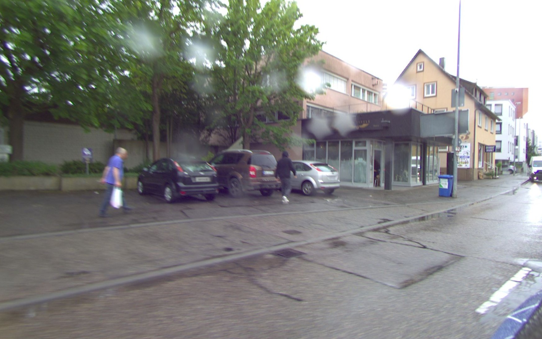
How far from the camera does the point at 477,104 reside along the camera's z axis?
28.6m

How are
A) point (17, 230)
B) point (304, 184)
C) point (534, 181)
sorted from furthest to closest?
point (534, 181)
point (304, 184)
point (17, 230)

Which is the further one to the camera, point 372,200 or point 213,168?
point 372,200

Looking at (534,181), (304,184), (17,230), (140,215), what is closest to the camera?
(17,230)

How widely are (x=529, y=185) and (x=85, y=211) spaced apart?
29.7 m

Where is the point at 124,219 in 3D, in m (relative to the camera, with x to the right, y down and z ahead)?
(-3.56, 1.18, 7.54)

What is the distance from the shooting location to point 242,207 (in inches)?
377

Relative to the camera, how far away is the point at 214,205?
32.3 ft

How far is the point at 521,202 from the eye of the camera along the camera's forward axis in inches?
532

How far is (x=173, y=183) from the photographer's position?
9.85m

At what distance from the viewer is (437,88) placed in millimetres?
30468

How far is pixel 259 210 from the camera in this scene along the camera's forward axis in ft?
30.4

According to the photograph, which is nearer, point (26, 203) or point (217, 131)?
point (26, 203)

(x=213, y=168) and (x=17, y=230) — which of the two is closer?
(x=17, y=230)

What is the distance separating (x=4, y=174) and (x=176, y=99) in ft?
36.3

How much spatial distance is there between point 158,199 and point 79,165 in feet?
23.3

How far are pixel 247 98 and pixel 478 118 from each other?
24.4 m

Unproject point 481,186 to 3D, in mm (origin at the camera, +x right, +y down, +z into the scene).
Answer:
(14769, 1137, 21830)

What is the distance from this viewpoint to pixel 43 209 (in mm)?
8447

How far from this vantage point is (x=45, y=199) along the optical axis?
9.86 m

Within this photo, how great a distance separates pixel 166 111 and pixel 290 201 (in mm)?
12059

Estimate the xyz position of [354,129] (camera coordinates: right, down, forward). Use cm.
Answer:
(498, -231, 1851)

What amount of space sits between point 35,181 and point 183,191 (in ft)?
20.5
